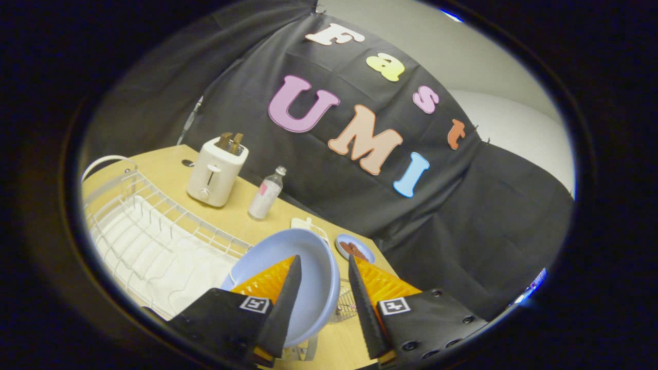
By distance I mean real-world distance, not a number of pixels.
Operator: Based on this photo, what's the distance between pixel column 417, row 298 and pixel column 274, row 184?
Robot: 18.5 inches
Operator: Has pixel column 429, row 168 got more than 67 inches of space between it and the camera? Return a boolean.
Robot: false
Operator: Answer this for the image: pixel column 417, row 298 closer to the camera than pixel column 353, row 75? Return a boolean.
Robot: true
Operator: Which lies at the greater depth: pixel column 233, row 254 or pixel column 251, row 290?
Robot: pixel column 233, row 254
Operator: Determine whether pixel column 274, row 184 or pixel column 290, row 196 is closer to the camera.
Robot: pixel column 274, row 184
